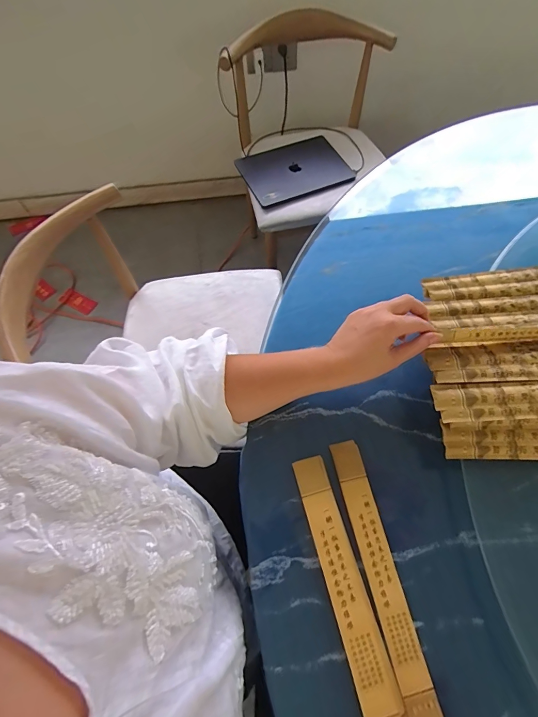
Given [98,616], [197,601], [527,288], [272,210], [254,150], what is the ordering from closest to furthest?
[98,616] < [197,601] < [527,288] < [272,210] < [254,150]

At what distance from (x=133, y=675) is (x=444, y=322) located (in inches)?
17.37

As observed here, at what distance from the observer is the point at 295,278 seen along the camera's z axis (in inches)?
21.21

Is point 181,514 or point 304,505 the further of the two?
point 304,505

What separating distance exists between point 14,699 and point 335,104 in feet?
5.910

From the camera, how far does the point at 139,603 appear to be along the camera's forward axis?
0.244 meters

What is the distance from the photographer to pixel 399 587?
35.8 cm

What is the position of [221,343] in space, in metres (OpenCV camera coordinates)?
(-0.055, -0.019, 0.425)

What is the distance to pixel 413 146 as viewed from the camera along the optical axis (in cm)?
64.8

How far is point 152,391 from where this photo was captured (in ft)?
1.169

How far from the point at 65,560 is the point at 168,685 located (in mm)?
113

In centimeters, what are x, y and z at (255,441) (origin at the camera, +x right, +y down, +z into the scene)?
(-1.5, 9.9, 43.5)

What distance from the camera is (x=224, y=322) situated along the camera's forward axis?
87.1 centimetres

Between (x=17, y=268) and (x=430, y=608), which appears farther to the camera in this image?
(x=17, y=268)

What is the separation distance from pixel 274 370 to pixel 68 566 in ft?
0.805

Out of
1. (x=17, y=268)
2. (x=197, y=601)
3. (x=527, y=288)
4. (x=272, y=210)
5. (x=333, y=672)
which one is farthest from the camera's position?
(x=272, y=210)

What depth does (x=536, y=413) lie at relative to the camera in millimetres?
367

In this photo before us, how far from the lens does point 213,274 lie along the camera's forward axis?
94.5cm

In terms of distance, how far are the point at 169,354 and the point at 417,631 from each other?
0.378 m

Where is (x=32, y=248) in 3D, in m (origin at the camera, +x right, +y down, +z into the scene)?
(-0.400, -0.188, 0.623)

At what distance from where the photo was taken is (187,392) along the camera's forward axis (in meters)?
0.390

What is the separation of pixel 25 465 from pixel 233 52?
1201 mm

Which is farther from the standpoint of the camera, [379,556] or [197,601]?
[379,556]
